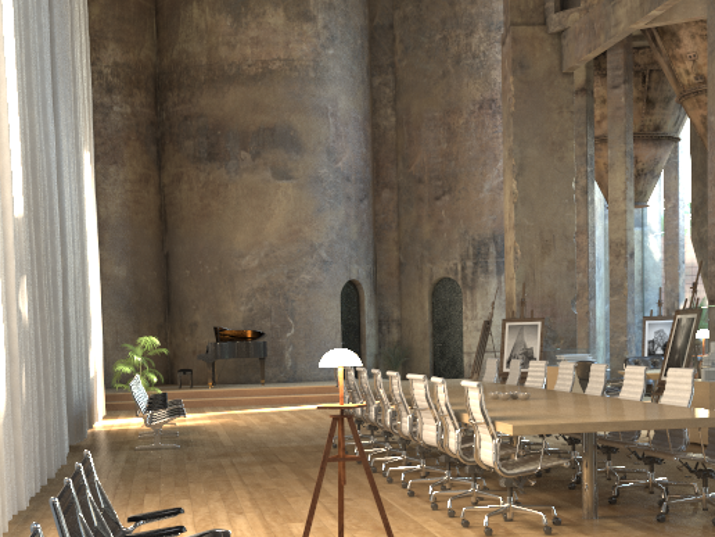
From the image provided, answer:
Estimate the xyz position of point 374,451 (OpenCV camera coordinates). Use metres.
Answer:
(0.18, 1.88, 12.45)

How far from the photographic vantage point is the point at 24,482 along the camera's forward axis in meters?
9.22

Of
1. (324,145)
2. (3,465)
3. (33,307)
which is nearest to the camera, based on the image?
(3,465)

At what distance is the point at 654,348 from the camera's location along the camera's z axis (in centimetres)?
2424

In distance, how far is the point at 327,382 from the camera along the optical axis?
87.8ft

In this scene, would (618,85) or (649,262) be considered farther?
(649,262)

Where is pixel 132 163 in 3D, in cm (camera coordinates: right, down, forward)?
(-504, -233, 2759)

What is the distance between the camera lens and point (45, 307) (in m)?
11.4

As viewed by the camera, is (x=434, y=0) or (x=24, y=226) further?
(x=434, y=0)

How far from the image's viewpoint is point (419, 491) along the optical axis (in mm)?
10328

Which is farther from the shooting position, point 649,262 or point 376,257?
point 649,262

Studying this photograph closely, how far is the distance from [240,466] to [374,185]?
17.4m

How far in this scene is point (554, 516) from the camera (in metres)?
8.36

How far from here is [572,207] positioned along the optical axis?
21.6 metres

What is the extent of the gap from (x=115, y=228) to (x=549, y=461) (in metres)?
20.2

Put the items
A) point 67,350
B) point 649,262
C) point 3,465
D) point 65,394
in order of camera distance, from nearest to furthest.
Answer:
point 3,465
point 65,394
point 67,350
point 649,262

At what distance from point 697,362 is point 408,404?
43.9 meters

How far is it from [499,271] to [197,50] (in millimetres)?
8333

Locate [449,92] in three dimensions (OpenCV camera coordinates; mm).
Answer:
(2064, -3921, 28549)

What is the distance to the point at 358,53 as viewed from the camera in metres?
28.8

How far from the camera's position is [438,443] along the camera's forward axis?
9660 millimetres

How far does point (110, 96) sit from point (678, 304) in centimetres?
1297

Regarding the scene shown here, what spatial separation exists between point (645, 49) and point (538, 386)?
1162 cm
